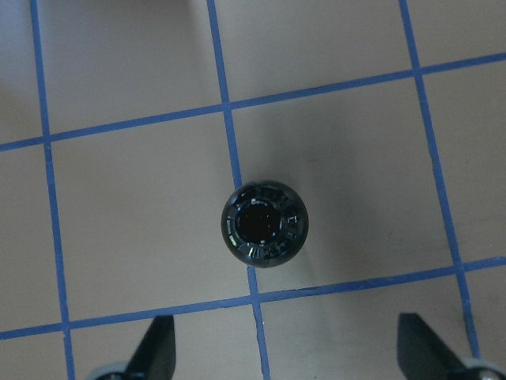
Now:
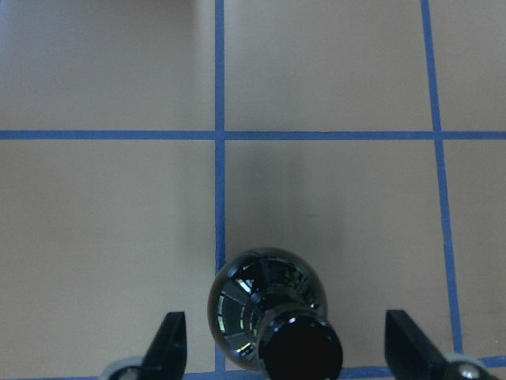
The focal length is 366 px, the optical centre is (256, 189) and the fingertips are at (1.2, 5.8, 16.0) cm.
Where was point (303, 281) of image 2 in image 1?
[288, 201]
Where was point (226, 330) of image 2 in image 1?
[237, 244]
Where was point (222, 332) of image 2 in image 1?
[235, 246]
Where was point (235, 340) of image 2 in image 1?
[244, 248]
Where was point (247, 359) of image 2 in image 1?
[256, 258]
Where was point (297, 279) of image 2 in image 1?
[283, 200]
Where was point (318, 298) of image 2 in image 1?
[299, 213]
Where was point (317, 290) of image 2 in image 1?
[299, 209]
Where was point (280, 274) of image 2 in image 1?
[269, 196]
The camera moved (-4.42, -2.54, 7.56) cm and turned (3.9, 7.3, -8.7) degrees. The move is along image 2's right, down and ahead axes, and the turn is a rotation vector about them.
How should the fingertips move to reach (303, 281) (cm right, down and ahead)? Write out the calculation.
Match in image 1: (288, 201)
Lens distortion: small
Corrected for the turn = (288, 201) rotated by (-3.9, -7.3, 8.7) degrees = (237, 227)
Shift in x = 237 - 303 = -66 px
Pixels from centre = 237 - 256 = -19 px
Depth = (focal length * move right - pixels from centre * move ahead) / shift = (366 * (-4.42) - (-19) * 7.56) / (-66) = (-1617.72 - (-143.64)) / (-66) = -1474.08 / (-66) = 22.3 cm
Right of the camera = (x - centre x) * depth / focal length = (303 - 256) * 22.3 / 366 = 2.9 cm
Down from the camera = (y - centre y) * depth / focal length = (281 - 189) * 22.3 / 366 = 5.6 cm
Offset = (right, down, depth) - fingertips = (2.9, 5.6, 22.3) - (1.2, 5.8, 16.0) = (1.7, -0.2, 6.3) cm
Between the fingers? no
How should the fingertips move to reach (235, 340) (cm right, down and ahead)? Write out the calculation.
Match in image 1: (244, 248)
Lens distortion: small
Corrected for the turn = (244, 248) rotated by (-3.9, -7.3, 8.7) degrees = (186, 269)
Shift in y = 269 - 340 = -71 px
Pixels from centre = 269 - 189 = 80 px
Depth = (focal length * move down - pixels from centre * move ahead) / shift = (366 * (-2.54) - 80 * 7.56) / (-71) = (-929.64 - 604.8) / (-71) = -1534.44 / (-71) = 21.6 cm
Right of the camera = (x - centre x) * depth / focal length = (235 - 256) * 21.6 / 366 = -1.2 cm
Down from the camera = (y - centre y) * depth / focal length = (340 - 189) * 21.6 / 366 = 8.9 cm
Offset = (right, down, depth) - fingertips = (-1.2, 8.9, 21.6) - (1.2, 5.8, 16.0) = (-2.4, 3.1, 5.6) cm
Between the fingers? no
